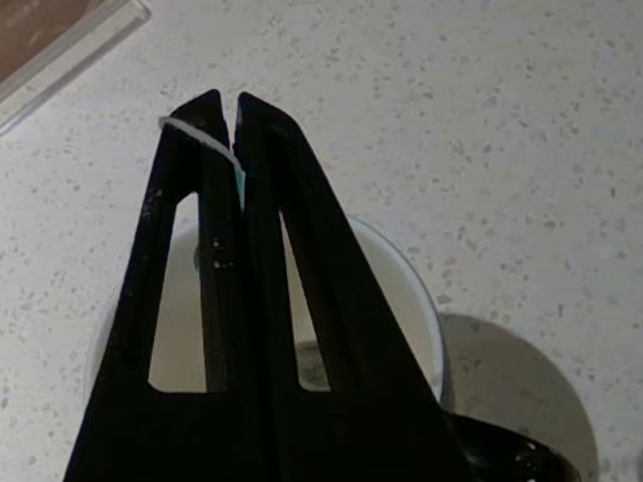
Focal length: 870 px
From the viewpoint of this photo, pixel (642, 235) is 31.0 centimetres away.
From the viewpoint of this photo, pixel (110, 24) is 41.2 centimetres away.
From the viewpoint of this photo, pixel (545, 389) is 29.5 centimetres away.
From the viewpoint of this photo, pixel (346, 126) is 35.6 centimetres away.
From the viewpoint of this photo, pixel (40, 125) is 39.4 centimetres away.
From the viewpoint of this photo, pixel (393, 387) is 8.5 centimetres away.
